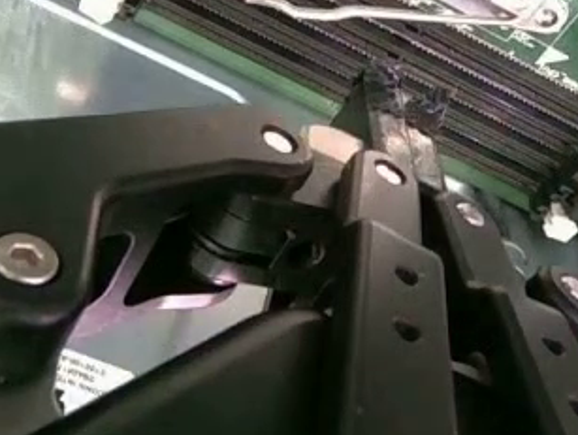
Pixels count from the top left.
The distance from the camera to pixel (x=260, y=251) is eleven centimetres.
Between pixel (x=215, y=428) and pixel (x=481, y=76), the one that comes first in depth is pixel (x=215, y=428).
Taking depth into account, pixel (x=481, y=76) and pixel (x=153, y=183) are fourteen centimetres apart.
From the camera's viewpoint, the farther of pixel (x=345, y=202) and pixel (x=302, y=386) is pixel (x=345, y=202).
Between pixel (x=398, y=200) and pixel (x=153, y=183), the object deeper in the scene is pixel (x=398, y=200).
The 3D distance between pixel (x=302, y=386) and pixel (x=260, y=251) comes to four centimetres.
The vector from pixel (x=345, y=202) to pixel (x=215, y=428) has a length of five centimetres.
